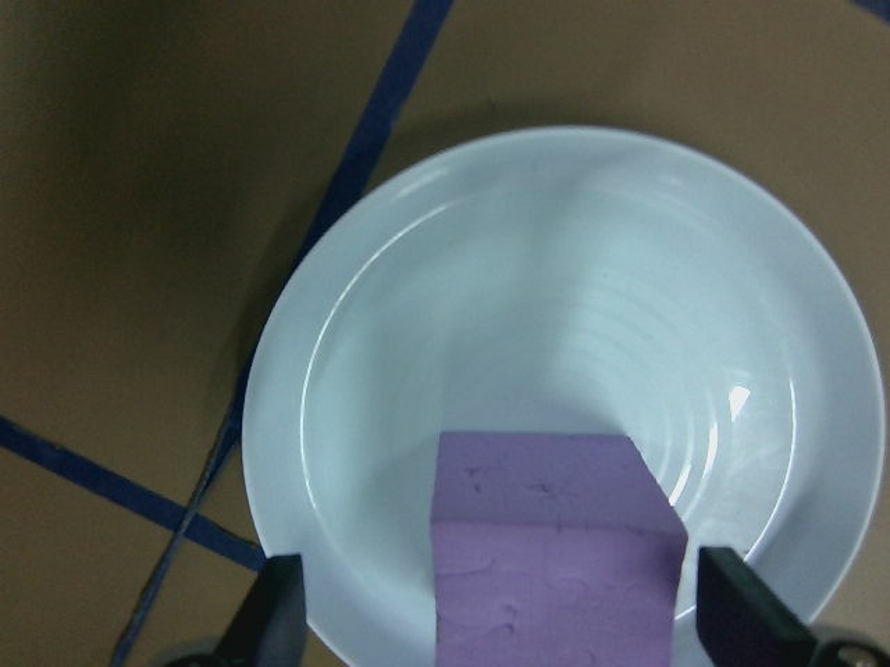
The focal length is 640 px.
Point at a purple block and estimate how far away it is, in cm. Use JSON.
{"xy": [551, 550], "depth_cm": 15.4}
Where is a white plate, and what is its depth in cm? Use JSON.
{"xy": [556, 278], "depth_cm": 19.9}
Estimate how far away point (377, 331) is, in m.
0.203
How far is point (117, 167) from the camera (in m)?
0.199
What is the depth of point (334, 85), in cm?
19.2
